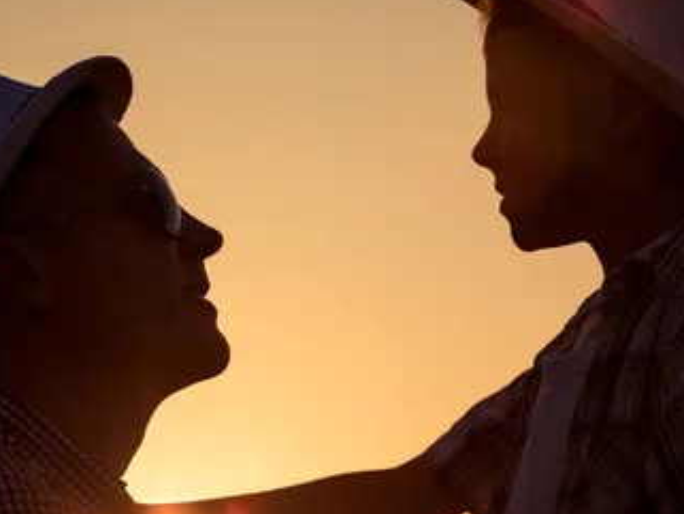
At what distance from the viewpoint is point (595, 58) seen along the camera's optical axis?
17.8 feet

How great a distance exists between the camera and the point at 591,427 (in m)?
4.83

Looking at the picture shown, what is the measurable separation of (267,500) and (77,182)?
7.08 feet

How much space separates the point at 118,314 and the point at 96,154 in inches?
19.7

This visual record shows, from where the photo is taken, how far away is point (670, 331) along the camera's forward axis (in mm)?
4763

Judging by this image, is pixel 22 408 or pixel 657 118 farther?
pixel 657 118

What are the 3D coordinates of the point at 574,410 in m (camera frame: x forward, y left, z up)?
(4.95, -0.69, -0.46)

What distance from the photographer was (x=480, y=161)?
561cm

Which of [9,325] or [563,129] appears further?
[563,129]

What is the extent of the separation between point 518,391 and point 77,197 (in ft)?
6.28

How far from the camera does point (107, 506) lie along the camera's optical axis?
4171 millimetres

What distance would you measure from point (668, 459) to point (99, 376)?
1.55 m

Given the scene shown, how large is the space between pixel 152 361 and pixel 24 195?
0.57 m

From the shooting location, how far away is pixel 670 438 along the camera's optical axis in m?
4.55

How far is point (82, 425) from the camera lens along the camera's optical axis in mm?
4381

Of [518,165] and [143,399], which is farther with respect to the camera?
[518,165]

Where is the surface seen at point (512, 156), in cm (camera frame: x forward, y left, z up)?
(546, -56, 33)

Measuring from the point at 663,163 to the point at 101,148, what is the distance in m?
1.79

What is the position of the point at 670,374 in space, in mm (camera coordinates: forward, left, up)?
(4651, -916, -327)

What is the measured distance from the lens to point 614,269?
513 centimetres

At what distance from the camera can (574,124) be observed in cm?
538
